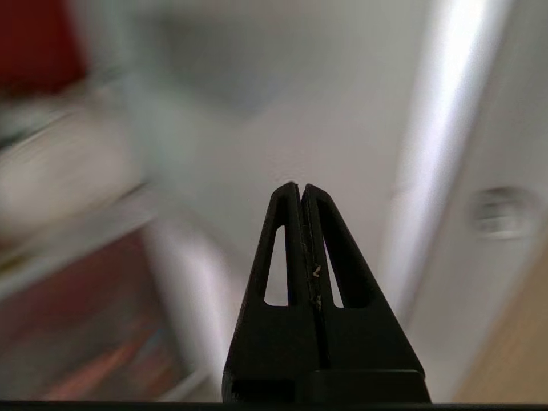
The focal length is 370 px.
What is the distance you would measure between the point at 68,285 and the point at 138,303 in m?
0.19

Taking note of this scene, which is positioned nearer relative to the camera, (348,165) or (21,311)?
(348,165)

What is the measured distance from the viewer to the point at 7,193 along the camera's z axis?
0.64 m

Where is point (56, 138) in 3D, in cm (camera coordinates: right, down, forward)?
(-39.2, -12.1, 65.9)

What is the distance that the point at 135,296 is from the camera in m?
0.89

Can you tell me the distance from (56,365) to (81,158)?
48.0 cm

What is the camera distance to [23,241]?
67.9 cm

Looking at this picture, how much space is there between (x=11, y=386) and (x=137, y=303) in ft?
0.96

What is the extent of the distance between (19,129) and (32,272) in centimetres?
26.2

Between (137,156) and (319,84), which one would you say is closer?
(319,84)

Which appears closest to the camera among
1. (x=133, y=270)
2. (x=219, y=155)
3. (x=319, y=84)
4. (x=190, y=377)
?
(x=319, y=84)

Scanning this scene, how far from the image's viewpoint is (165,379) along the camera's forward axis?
111.9 centimetres

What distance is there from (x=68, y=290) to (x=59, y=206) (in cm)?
18.2

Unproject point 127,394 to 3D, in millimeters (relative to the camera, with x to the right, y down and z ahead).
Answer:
(-408, 527, 1017)

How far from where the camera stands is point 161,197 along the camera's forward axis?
0.75 metres

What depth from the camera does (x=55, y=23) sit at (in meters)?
0.67

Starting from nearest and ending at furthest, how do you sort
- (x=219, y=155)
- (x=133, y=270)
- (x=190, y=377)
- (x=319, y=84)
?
(x=319, y=84) → (x=219, y=155) → (x=133, y=270) → (x=190, y=377)

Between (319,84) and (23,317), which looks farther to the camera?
(23,317)

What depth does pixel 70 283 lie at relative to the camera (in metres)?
0.75

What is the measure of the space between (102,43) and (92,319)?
0.59 meters

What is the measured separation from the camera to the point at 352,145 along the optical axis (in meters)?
0.38

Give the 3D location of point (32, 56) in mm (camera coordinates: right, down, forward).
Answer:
(-447, -275, 674)

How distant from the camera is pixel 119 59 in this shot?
627mm
